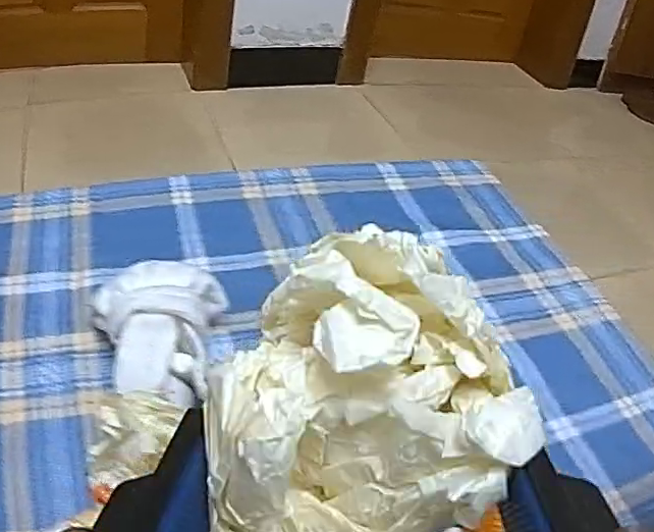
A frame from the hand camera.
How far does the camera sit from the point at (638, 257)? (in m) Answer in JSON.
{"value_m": 1.44}
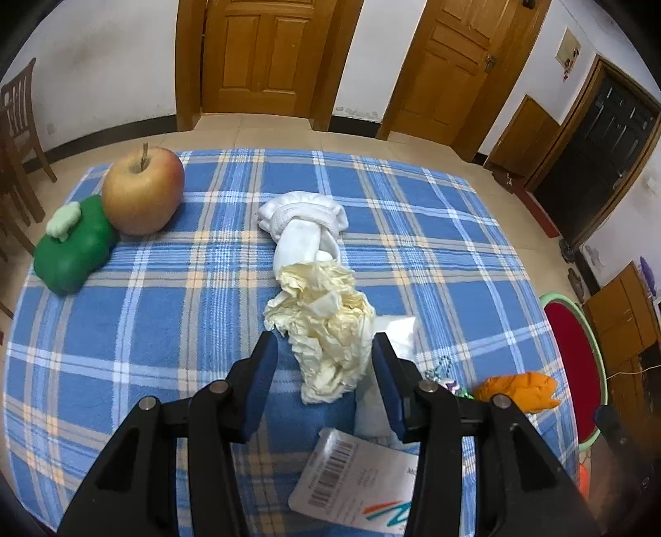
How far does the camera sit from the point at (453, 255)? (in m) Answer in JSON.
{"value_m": 0.22}
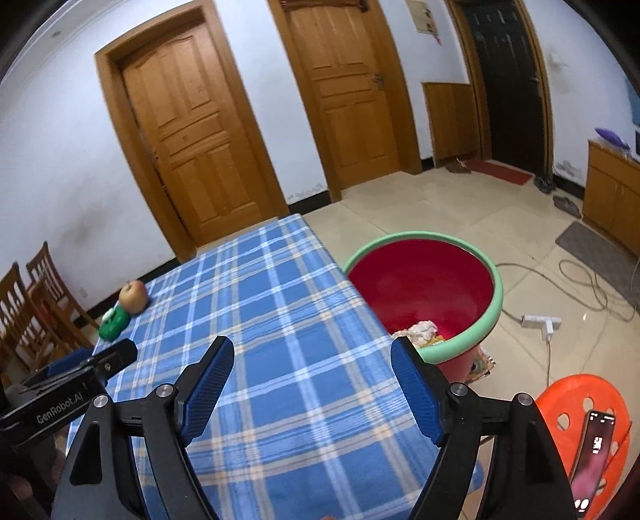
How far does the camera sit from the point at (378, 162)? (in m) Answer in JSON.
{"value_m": 2.14}
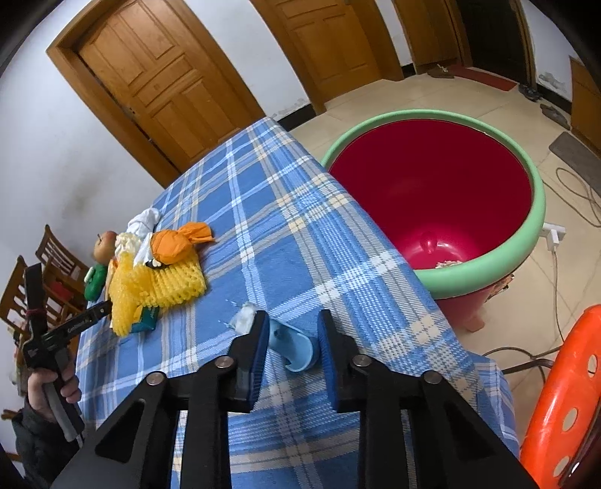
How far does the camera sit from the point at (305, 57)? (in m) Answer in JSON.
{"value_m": 1.38}
